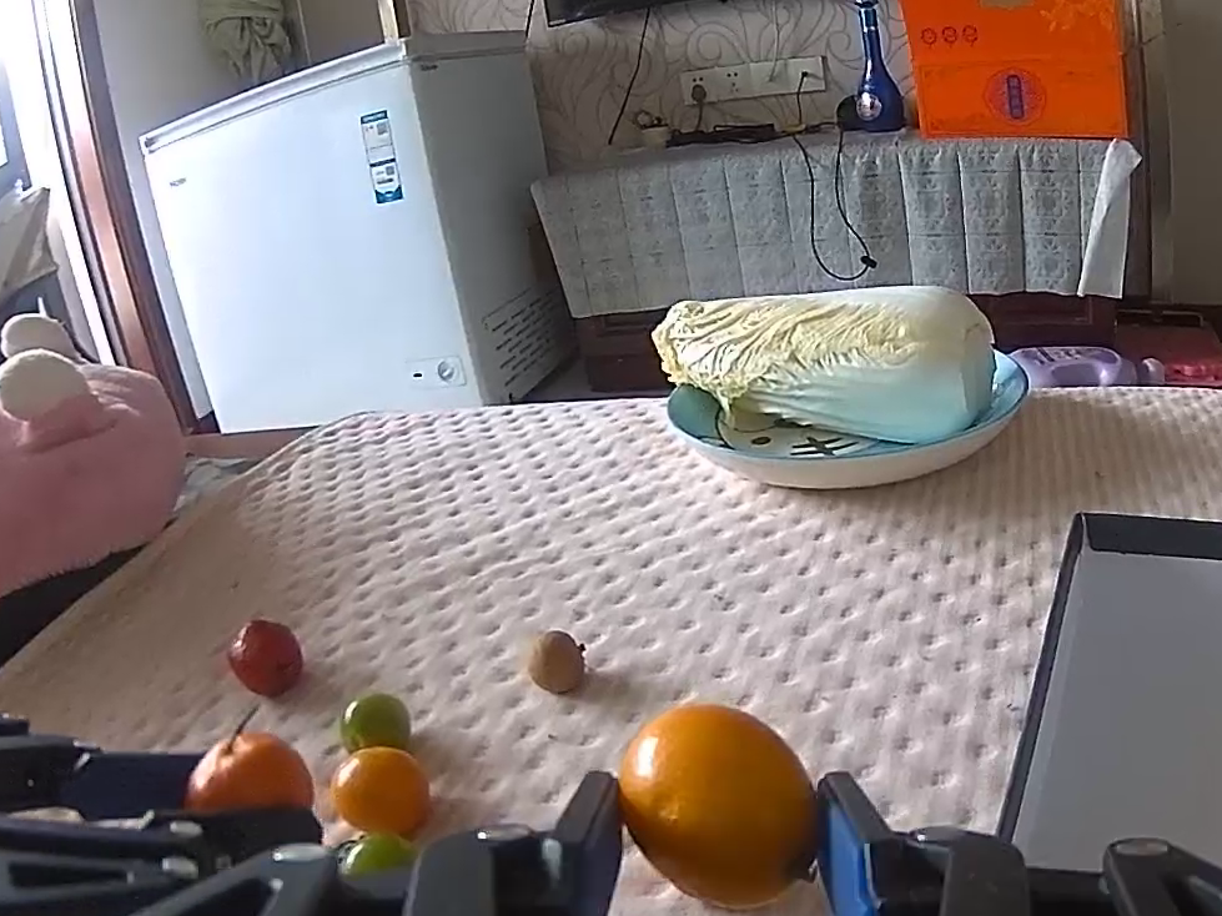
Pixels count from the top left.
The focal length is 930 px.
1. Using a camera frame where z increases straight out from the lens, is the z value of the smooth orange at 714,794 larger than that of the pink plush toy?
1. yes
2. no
2
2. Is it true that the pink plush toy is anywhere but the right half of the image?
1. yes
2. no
1
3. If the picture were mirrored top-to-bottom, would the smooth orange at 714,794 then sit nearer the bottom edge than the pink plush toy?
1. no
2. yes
1
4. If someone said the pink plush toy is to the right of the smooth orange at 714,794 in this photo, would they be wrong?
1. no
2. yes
2
